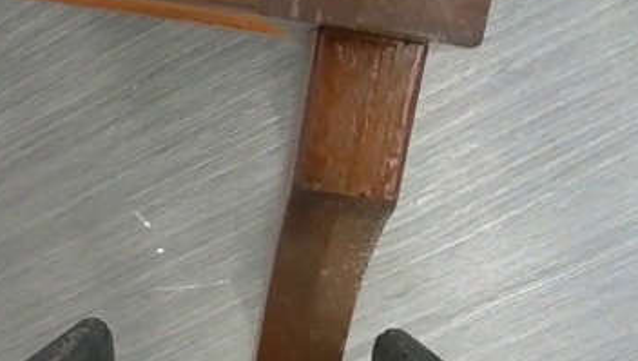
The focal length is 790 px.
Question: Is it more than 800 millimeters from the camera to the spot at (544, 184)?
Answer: no

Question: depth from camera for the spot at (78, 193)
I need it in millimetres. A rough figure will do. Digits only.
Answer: 376

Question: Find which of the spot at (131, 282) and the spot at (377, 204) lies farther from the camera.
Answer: spot at (131, 282)

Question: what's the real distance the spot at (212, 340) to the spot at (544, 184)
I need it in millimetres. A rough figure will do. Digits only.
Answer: 176

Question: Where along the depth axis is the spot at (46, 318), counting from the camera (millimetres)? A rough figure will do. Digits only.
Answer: 386

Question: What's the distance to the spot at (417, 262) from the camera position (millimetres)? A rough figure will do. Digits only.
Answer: 380

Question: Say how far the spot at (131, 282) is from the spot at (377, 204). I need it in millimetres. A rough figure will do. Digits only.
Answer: 292

